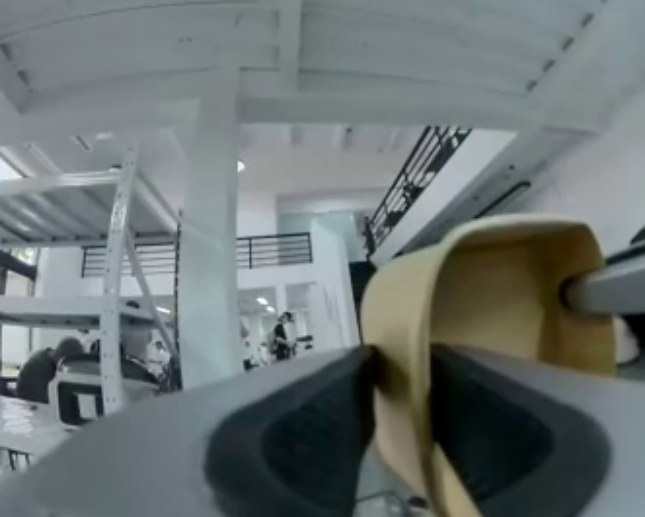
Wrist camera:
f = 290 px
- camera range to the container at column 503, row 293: 15 cm
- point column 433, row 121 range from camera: 190 cm
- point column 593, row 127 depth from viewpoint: 194 cm
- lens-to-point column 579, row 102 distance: 183 cm
